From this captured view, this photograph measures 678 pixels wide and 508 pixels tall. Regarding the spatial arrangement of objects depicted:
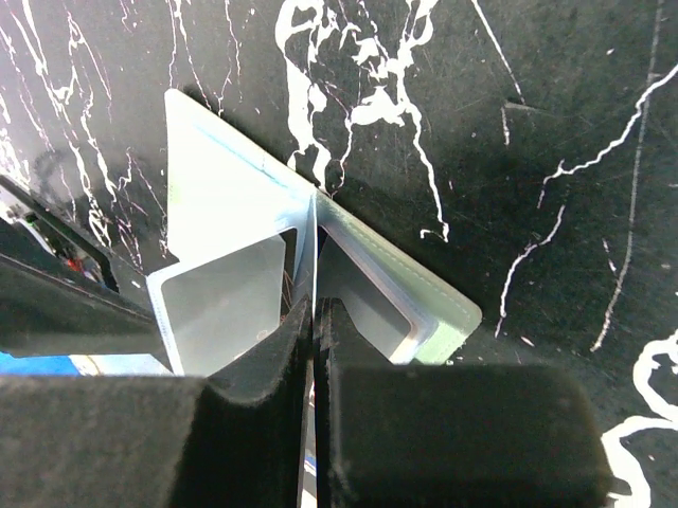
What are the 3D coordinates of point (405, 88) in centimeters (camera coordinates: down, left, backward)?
(-4.9, -1.9, -12.0)

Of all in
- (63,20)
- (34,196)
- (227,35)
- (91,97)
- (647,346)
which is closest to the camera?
(647,346)

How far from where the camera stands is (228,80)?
161 mm

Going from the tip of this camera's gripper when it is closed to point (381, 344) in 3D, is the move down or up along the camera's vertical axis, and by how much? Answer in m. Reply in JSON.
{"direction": "down", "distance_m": 0.020}

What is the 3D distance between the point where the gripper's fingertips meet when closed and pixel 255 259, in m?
0.05

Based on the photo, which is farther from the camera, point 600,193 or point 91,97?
point 91,97

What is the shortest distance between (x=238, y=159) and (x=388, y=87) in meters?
0.08

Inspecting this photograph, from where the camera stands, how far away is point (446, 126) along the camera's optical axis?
0.387ft

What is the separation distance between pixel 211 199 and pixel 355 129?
97 millimetres

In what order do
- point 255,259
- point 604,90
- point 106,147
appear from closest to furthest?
point 604,90, point 255,259, point 106,147

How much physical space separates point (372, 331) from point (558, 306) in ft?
0.25

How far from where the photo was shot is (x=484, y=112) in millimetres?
110

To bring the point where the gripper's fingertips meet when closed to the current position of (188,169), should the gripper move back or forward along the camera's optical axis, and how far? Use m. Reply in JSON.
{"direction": "forward", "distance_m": 0.056}

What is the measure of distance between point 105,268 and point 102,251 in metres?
0.02

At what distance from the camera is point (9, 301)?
0.14 meters

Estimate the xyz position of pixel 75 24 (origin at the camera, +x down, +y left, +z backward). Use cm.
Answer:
(-11.6, 13.1, -20.4)

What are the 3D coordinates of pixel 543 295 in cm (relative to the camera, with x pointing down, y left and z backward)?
(1.1, -6.2, -12.6)

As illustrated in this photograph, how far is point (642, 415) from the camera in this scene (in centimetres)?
12.6

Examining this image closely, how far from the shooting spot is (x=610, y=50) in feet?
0.29

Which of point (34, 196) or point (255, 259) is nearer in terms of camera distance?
point (255, 259)

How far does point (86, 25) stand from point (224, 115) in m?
0.10

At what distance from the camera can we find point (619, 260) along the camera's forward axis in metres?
0.11

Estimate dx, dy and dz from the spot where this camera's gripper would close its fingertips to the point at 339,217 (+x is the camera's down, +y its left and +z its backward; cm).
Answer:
(-3.2, -0.8, -0.8)

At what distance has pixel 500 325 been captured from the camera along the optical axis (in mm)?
141

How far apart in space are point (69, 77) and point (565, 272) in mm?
271

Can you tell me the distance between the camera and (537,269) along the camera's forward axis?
123 mm

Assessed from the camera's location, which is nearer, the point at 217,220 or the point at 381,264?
the point at 381,264
